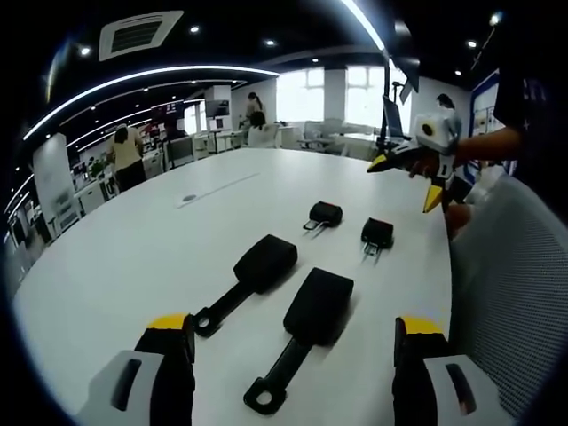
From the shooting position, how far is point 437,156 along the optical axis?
249 mm

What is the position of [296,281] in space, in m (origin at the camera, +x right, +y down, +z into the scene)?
(0.006, 0.069, 0.229)

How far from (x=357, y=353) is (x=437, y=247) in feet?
0.803

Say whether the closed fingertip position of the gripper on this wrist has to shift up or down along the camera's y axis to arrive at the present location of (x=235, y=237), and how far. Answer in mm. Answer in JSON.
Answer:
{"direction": "up", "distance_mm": 41}

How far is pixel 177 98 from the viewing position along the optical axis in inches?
169.94

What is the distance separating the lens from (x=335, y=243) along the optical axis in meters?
0.289

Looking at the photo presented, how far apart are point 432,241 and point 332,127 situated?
12.677 ft

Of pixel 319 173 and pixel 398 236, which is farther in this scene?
pixel 319 173

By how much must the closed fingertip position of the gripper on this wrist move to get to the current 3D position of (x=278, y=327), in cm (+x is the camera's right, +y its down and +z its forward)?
(-1.8, 4.6, 6.2)

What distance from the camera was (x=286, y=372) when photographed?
13.4 centimetres

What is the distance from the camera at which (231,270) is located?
24.7 cm

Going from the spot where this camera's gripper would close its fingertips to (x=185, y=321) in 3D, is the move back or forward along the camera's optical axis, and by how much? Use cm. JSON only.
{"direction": "back", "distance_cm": 3.3}

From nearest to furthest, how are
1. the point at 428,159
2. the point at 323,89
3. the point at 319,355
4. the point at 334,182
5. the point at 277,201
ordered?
the point at 319,355, the point at 428,159, the point at 277,201, the point at 334,182, the point at 323,89

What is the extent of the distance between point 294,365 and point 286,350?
0.69 inches

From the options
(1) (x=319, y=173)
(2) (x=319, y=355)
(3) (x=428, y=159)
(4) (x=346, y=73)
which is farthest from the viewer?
(4) (x=346, y=73)

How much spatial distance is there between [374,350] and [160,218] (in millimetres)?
489

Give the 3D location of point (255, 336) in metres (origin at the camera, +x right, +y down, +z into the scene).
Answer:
(-0.038, 0.113, 0.167)

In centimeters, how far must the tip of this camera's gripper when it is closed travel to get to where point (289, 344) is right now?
7.0

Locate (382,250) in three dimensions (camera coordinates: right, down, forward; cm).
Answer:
(14.0, 3.7, 26.9)

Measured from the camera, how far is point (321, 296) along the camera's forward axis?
0.175 meters

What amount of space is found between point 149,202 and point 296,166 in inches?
20.67

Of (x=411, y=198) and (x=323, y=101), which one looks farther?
(x=323, y=101)

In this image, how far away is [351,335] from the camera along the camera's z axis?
0.535 feet

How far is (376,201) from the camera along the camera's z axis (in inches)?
16.02

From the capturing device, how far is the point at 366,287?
0.702 ft

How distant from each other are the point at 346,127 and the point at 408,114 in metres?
1.343

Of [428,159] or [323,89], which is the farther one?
[323,89]
